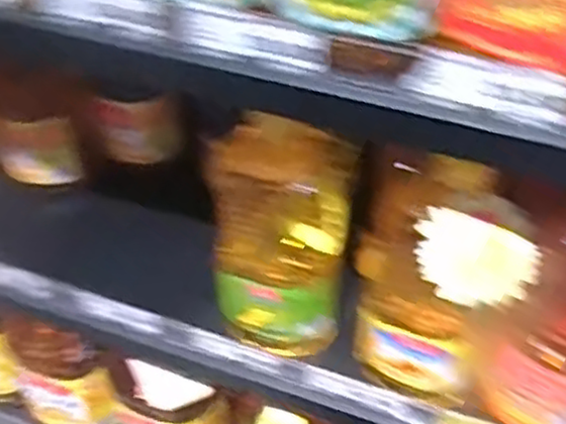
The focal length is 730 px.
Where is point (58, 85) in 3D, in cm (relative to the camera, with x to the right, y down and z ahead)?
(-27.3, -15.4, 89.0)

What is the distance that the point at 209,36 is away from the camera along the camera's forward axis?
0.480 m

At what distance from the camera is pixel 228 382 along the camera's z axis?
796 mm

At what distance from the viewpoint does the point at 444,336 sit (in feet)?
2.191

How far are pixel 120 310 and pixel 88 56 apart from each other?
0.316 meters

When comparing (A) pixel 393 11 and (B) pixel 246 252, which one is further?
(B) pixel 246 252

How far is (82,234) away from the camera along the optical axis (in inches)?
37.86

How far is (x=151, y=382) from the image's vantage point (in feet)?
2.879

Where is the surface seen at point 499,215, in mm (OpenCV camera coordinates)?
(169, 3, 570)

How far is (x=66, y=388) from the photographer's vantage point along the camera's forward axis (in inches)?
38.03

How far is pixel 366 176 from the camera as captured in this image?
742 mm

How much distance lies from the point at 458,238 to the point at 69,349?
57.6 cm

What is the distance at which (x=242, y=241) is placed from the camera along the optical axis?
0.669m

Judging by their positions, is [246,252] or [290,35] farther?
[246,252]

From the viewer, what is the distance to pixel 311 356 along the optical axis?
0.767m

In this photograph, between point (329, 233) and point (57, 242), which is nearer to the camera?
point (329, 233)

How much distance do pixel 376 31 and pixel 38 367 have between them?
71.4 centimetres

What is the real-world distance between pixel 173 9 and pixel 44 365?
0.637 m

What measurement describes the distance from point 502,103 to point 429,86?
44 millimetres

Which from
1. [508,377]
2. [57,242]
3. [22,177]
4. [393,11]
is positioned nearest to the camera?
[393,11]

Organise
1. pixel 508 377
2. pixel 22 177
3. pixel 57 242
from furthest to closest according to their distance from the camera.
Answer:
pixel 57 242
pixel 22 177
pixel 508 377

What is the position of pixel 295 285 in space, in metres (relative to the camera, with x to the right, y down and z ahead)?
(0.012, 0.068, 0.684)
